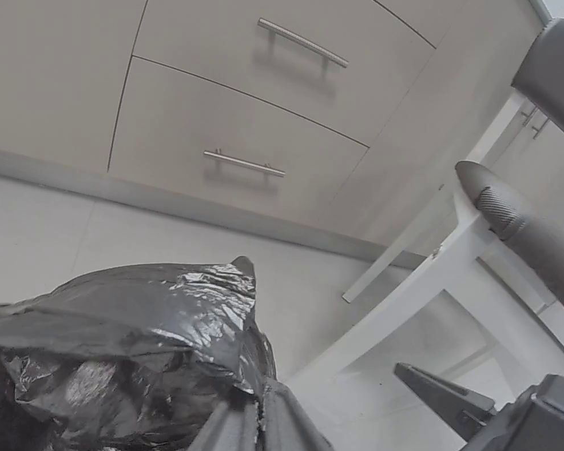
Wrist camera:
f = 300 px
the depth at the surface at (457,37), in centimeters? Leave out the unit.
43.8
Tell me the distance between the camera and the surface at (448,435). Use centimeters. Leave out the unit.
55.6
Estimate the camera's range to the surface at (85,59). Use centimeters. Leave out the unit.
34.1
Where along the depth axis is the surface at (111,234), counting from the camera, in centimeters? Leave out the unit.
52.9
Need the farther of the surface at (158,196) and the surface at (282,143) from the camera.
surface at (158,196)
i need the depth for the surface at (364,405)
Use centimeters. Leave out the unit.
52.4
